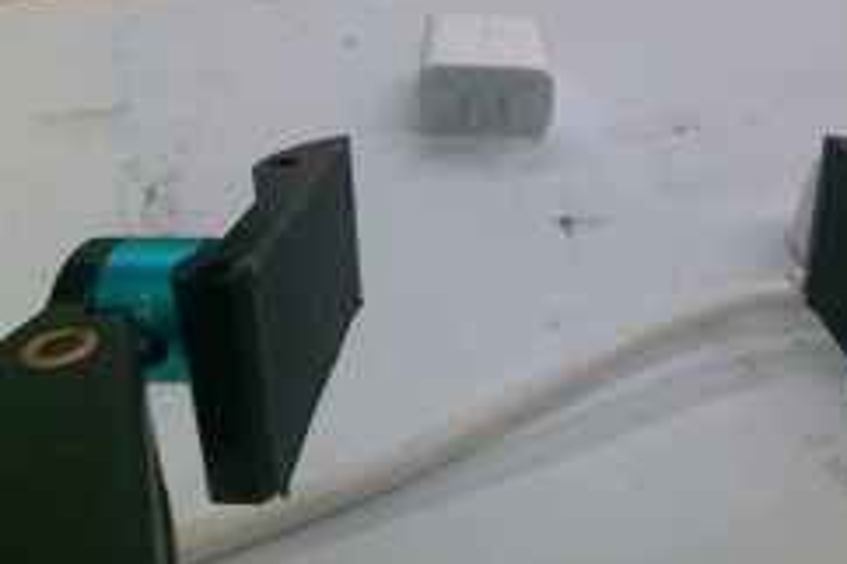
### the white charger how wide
Maybe 4.4 cm.

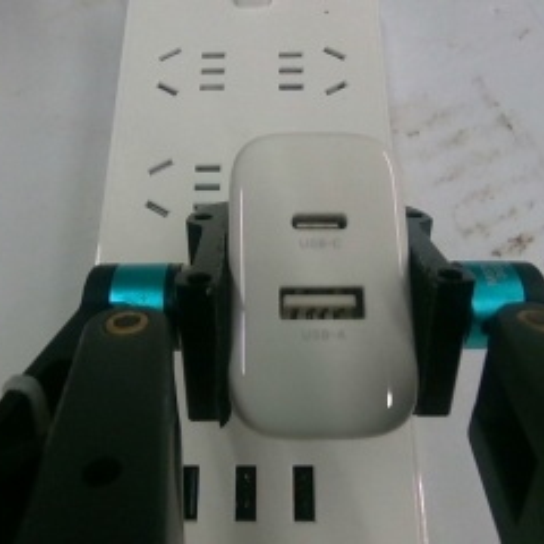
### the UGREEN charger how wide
Maybe 3.2 cm.

